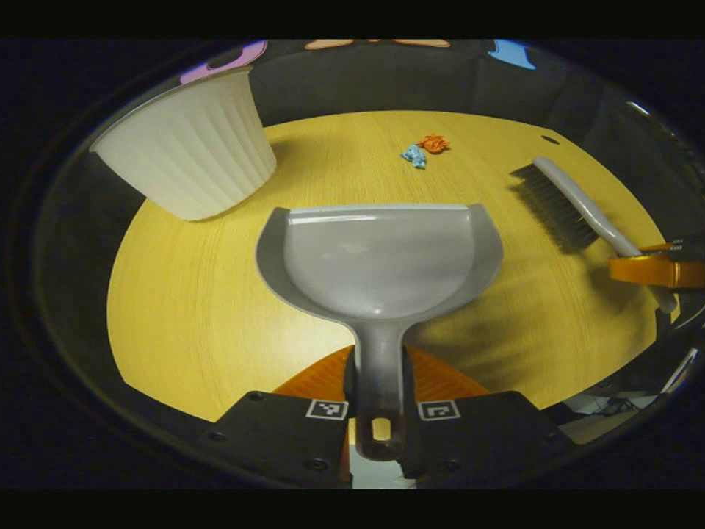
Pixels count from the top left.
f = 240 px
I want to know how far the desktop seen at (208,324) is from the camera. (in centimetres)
Roughly 21.4 cm.
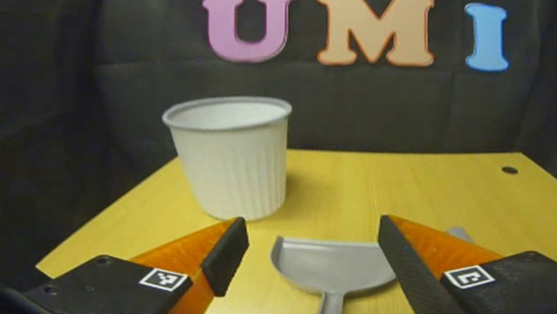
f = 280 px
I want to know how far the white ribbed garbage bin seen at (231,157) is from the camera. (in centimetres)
Roughly 40.4 cm.
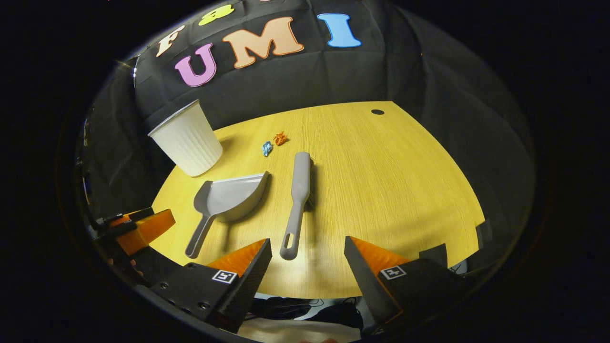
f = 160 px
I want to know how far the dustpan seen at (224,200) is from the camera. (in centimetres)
Roughly 38.1 cm.
